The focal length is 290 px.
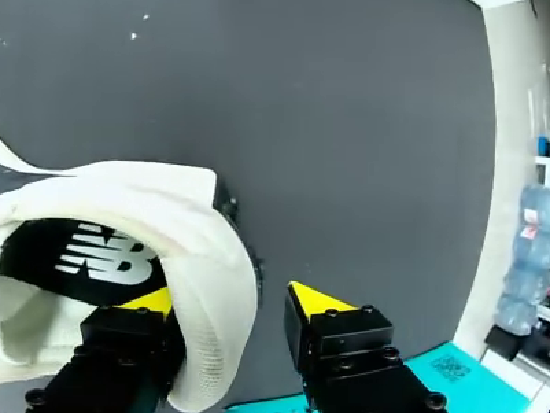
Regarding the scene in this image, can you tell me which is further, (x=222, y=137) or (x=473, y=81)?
(x=473, y=81)

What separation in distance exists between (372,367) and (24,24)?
0.254 meters

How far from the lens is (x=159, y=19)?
0.139m

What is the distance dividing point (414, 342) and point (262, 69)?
0.307 meters

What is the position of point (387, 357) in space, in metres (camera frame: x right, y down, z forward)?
(0.035, 0.046, 0.075)

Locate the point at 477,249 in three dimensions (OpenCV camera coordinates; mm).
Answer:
(237, 54, 275)

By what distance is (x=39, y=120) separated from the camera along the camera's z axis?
12.8 cm

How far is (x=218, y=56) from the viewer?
15.6 cm

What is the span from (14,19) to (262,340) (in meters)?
0.298

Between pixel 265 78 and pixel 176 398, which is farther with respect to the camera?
pixel 265 78

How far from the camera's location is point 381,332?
7.9cm

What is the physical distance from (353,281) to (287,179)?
10.1 centimetres

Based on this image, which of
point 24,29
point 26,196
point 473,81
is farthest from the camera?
point 473,81

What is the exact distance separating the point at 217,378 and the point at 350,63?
0.199 m

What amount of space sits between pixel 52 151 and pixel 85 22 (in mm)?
85

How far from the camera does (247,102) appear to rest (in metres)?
0.167

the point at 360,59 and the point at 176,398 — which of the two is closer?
the point at 176,398

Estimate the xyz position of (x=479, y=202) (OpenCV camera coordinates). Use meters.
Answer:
(0.223, 0.001, 0.259)

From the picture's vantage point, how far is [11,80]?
0.374ft

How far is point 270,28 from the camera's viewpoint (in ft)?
0.529

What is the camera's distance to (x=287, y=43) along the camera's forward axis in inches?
6.56

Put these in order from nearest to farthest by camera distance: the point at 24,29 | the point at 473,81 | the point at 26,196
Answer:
the point at 26,196 → the point at 24,29 → the point at 473,81

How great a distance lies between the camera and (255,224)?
185 mm
